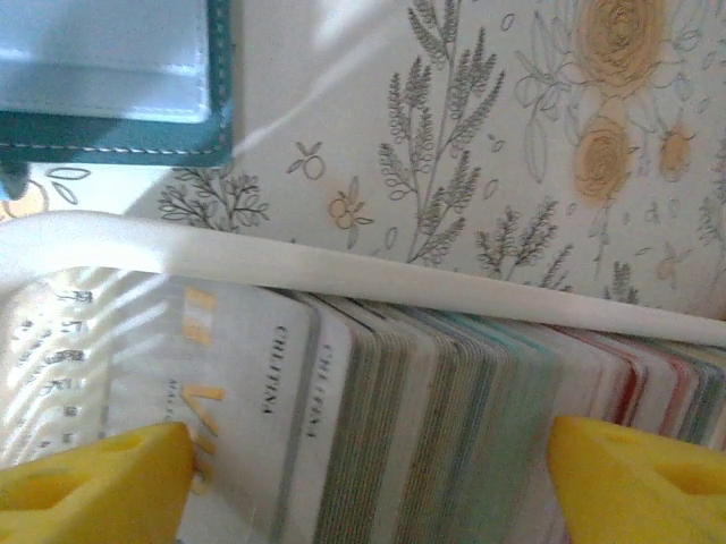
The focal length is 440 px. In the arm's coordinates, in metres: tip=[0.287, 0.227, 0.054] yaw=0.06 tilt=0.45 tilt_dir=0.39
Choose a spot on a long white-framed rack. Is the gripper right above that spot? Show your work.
Long white-framed rack: at (340, 266)
Where the gripper would land: (371, 440)
Error right in the image ≈ -0.005 m
Error up in the image ≈ 0.038 m
Image right, in the arm's axes = (cos(yaw), sin(yaw)) = (cos(0.06), sin(0.06)) = (0.998, 0.060)
Image up, in the arm's axes = (-sin(yaw), cos(yaw)) = (-0.060, 0.998)
Move = error right * image right + error up * image up = -0.005 * (0.998, 0.060) + 0.038 * (-0.060, 0.998) = (-0.007, 0.038) m
New position = tip + move = (0.287, 0.227) + (-0.007, 0.038) = (0.280, 0.265) m
Distance to move = sqrt((-0.007)^2 + 0.038^2) = 0.039 m
Lined up (within 0.02 m)? 0.039 >= 0.02, so no
